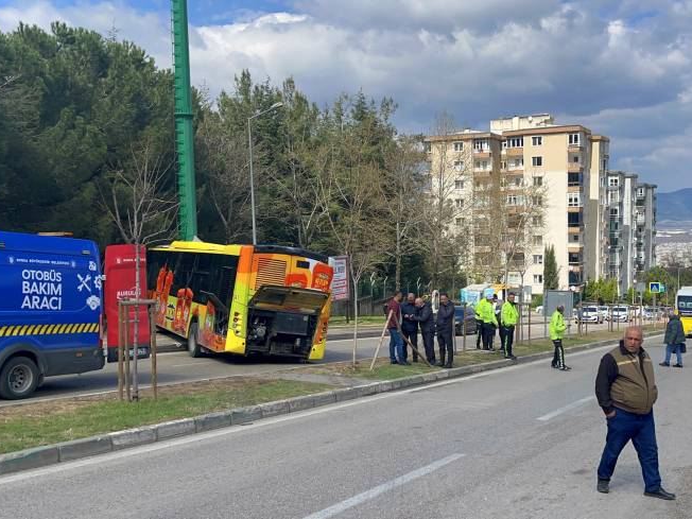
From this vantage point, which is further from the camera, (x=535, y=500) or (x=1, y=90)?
(x=1, y=90)

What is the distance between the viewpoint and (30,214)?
93.0 feet

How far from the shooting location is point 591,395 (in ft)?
48.3

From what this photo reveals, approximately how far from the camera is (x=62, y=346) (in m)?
13.1

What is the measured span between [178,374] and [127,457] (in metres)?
8.01

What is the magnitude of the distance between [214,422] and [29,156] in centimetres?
1930

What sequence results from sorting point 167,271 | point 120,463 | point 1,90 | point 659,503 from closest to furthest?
point 659,503, point 120,463, point 167,271, point 1,90

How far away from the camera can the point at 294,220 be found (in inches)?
1895

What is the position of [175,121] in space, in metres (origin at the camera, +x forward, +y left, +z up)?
(32.35, 7.26, 5.88)

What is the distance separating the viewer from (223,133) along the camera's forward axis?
43537 mm

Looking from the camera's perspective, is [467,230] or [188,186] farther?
[467,230]

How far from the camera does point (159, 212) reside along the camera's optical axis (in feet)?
109

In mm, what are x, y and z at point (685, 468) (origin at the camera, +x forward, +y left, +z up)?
(8467, -3849, -2373)

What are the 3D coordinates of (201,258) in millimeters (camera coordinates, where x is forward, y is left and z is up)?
(19931, 3804, 28)

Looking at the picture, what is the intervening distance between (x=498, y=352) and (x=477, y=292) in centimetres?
2971

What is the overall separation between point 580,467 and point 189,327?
13.9m

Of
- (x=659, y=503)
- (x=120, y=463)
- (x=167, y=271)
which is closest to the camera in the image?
(x=659, y=503)

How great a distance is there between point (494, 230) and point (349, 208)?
31.5 feet

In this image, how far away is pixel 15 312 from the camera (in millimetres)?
12343

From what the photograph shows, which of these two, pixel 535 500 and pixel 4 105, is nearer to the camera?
pixel 535 500

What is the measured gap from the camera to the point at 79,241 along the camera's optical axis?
44.4ft

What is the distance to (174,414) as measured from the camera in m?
10.6

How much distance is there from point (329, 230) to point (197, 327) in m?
28.8
